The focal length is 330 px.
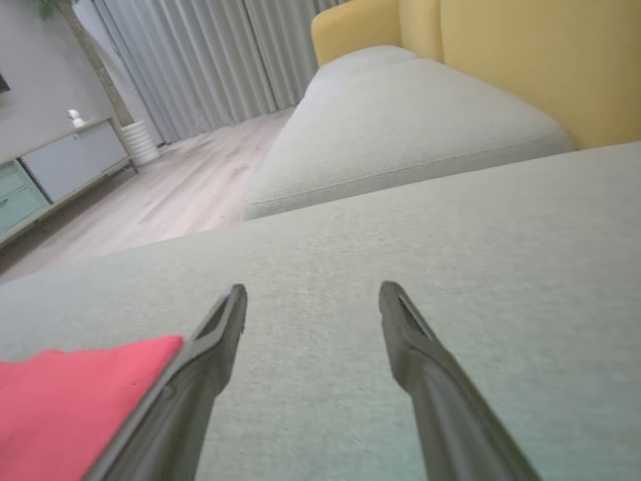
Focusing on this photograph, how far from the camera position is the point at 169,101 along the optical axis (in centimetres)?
350.0

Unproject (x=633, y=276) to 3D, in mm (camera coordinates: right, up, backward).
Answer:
(174, -20, -182)

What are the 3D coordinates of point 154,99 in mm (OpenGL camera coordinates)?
(-1750, 1481, -3505)

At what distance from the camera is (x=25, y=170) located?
1.867m

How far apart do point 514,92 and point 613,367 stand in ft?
2.364

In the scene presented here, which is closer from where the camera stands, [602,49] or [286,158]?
[602,49]

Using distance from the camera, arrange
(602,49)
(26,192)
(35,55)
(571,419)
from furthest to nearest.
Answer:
(35,55) > (26,192) > (602,49) > (571,419)

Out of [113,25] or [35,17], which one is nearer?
[35,17]

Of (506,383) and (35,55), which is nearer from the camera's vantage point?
(506,383)

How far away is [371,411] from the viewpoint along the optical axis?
15.3cm

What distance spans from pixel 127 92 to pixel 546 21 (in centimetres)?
370.8

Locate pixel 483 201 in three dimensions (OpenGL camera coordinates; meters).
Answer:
(0.140, 0.033, -0.293)

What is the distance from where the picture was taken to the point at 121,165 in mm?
2627

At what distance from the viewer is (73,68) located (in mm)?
2737

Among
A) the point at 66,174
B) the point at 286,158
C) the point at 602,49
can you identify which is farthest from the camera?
the point at 66,174

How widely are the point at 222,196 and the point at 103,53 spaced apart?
2.590 metres

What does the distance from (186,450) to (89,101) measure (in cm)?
359.7

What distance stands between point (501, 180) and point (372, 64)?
1.350 meters

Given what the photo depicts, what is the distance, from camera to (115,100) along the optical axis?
2.868 metres

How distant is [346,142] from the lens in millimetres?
611

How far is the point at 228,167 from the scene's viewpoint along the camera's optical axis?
2131 mm

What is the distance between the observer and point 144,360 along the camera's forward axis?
0.633 ft

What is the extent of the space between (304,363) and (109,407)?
0.356 feet
